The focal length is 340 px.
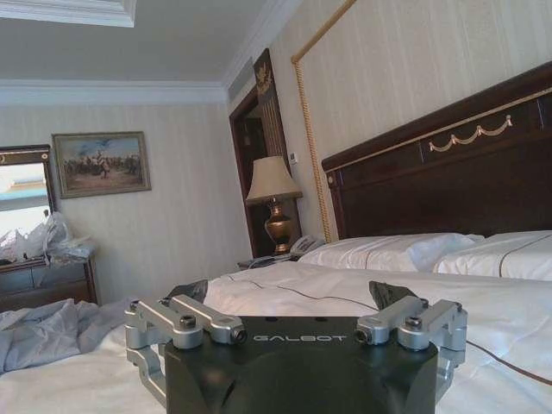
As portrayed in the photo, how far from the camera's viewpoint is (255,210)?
367.1 cm

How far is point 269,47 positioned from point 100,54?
1443mm

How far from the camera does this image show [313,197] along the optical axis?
2.47 meters

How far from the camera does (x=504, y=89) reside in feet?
3.77

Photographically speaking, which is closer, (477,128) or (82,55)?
(477,128)

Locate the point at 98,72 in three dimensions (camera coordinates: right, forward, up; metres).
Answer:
(-1.627, 3.148, 1.279)

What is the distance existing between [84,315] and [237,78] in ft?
9.56

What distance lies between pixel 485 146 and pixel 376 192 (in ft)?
2.06

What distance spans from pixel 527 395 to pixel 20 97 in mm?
3917

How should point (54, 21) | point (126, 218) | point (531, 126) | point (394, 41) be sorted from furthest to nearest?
point (126, 218) > point (54, 21) > point (394, 41) > point (531, 126)

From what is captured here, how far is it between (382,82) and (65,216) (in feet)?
8.72

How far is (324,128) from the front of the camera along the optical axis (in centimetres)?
223.0

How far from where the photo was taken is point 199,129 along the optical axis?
12.123ft

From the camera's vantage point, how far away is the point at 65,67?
2.95 meters

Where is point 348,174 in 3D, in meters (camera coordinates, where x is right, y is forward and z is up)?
(0.453, 1.990, 0.201)

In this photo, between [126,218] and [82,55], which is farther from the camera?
[126,218]

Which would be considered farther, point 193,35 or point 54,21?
point 193,35

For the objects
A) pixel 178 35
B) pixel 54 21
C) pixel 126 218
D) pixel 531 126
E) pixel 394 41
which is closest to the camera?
pixel 531 126

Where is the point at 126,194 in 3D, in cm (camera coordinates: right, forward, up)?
(-144.0, 333.0, 14.2)

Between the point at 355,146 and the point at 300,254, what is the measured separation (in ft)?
2.50

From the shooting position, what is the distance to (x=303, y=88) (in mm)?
2394

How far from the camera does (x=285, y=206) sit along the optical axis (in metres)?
2.72

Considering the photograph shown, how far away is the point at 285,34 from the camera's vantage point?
251.7cm
